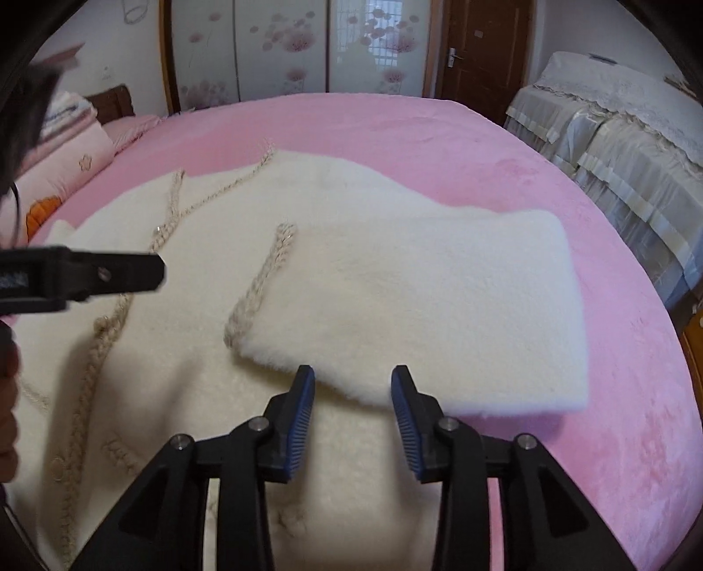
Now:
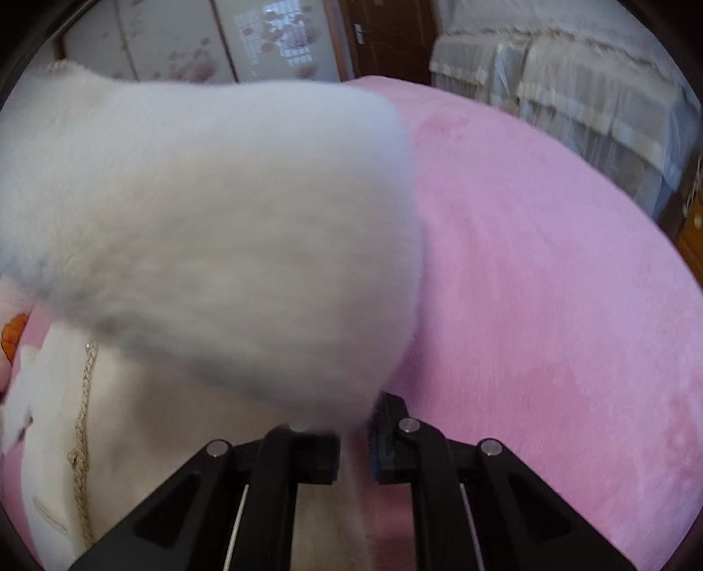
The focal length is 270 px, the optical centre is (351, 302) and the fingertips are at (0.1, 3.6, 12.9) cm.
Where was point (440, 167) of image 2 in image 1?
[509, 201]
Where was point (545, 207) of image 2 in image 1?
[579, 256]
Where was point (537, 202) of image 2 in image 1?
[574, 251]
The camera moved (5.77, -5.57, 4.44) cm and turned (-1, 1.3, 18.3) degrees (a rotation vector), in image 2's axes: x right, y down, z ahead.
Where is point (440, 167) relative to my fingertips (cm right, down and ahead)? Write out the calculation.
In image 1: (509, 201)
Lens distortion: too large to triangulate
Depth by eye: about 26.7 cm
Right of the camera: about 10.0 cm
Down from the camera: about -15.4 cm
From the fingertips = (right, down, depth) - fingertips = (10.0, -15.4, 26.7) - (0.1, 3.6, 12.9) = (9.9, -19.0, 13.8) cm
Between the fingers? no
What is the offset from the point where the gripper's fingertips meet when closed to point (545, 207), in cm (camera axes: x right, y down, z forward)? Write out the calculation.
In image 1: (579, 256)
Lens distortion: too large to triangulate
Depth by eye: about 20.1 cm
Right of the camera: about 18.9 cm
Down from the camera: about -9.4 cm
From the fingertips = (right, down, depth) - fingertips = (18.9, -9.4, 20.1) - (0.1, 3.6, 12.9) = (18.8, -13.0, 7.2) cm
Between the fingers? no
